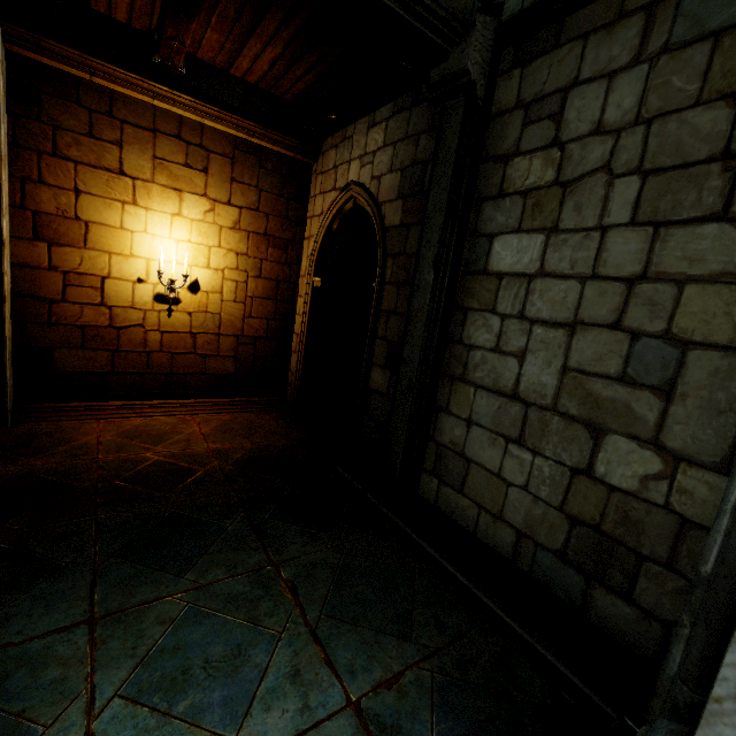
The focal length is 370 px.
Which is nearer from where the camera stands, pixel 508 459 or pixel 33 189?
pixel 508 459

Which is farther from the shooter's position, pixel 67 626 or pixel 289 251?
pixel 289 251

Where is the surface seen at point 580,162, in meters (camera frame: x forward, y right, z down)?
(2.89, 1.66, -1.61)

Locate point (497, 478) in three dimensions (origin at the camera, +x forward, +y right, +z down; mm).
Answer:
(3439, 1209, 1037)

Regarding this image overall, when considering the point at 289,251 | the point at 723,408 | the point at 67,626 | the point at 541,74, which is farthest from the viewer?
the point at 289,251

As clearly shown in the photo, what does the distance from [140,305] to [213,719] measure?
5302 millimetres

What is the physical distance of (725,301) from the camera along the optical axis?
2195 millimetres

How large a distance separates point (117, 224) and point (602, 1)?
19.4ft

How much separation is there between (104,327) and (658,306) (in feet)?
21.4

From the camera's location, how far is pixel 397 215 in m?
4.65

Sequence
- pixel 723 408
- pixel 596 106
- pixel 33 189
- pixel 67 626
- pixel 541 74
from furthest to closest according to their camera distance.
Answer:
1. pixel 33 189
2. pixel 541 74
3. pixel 596 106
4. pixel 67 626
5. pixel 723 408

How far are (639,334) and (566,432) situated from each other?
0.90 meters

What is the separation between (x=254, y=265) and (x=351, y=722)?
6.07 meters

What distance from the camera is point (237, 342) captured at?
657 centimetres

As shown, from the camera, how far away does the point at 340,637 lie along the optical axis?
2562mm

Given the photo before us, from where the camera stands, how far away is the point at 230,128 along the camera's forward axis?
5.60m

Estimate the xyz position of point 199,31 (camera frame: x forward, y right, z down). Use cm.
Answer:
(452, -207, -413)

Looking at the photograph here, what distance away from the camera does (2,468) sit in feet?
12.8

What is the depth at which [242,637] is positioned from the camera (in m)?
2.46

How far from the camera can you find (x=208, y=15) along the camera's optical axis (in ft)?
13.8

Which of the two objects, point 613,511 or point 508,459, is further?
point 508,459

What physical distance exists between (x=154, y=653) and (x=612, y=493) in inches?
127

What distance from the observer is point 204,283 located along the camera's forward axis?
6.03 m
